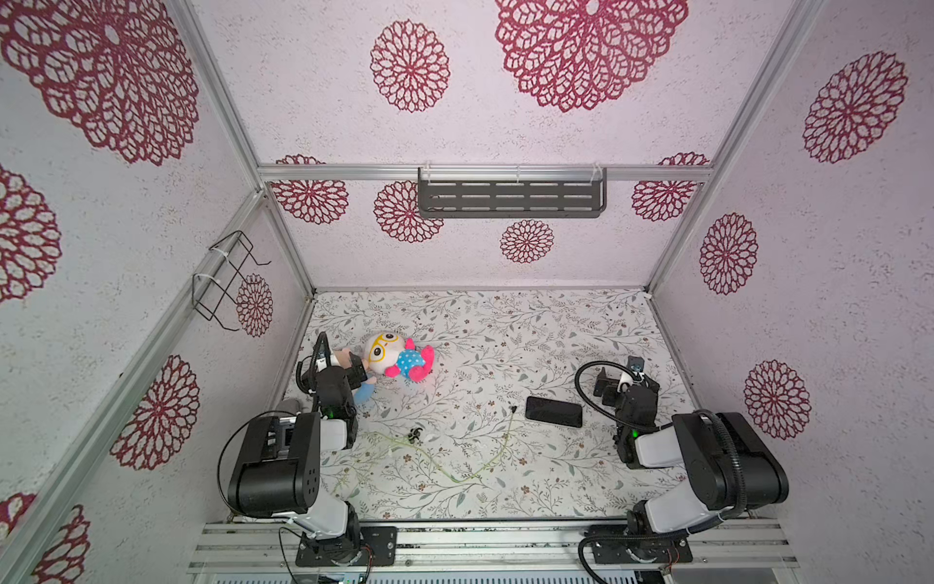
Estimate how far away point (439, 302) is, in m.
1.204
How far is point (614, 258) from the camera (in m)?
1.199
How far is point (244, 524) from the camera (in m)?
0.799
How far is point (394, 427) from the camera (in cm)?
92.6
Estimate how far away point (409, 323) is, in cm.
114.5
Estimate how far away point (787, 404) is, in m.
0.766
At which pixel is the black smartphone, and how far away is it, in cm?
(534, 406), 96.6 cm
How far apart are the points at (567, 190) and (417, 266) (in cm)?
52.4
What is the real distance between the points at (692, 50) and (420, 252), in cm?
82.0
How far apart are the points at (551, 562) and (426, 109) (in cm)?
103.2
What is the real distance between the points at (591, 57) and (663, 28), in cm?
13.9
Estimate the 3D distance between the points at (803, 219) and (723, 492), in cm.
60.9
